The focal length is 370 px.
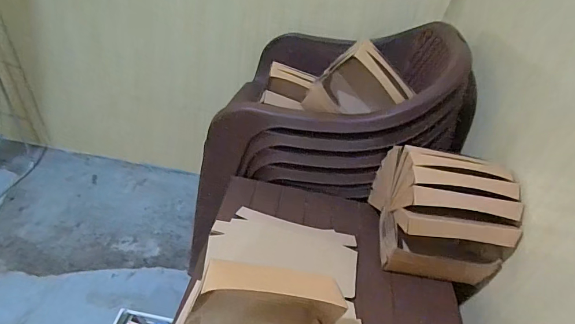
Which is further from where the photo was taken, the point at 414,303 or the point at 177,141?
the point at 177,141

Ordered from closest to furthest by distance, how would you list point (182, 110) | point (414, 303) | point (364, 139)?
1. point (414, 303)
2. point (364, 139)
3. point (182, 110)

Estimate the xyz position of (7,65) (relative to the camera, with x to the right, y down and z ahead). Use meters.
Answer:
(-1.116, -0.384, 1.485)

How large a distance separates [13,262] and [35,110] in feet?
2.374

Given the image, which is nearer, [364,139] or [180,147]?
[364,139]

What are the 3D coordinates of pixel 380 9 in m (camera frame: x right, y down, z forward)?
(0.311, -0.511, 1.248)

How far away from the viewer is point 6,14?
1389mm

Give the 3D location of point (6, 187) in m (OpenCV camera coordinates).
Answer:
(-1.128, 0.103, 1.492)

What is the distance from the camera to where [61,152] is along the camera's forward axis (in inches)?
64.72

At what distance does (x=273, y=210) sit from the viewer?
749mm

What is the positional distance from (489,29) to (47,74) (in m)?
1.673

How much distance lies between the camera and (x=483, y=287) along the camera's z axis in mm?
665

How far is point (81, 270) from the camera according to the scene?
1249mm

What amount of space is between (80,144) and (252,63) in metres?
0.903

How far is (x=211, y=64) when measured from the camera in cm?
145.3

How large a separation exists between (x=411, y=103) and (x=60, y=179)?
144.1 centimetres

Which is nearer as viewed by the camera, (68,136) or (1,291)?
(1,291)

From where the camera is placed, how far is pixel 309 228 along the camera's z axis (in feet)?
2.378

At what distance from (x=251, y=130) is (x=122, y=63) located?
1030 millimetres

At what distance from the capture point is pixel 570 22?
60.7 cm

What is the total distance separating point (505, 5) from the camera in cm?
81.2

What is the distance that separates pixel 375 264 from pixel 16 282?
3.737ft

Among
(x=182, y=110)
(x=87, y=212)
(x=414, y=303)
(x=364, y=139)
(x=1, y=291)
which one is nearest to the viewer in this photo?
(x=414, y=303)
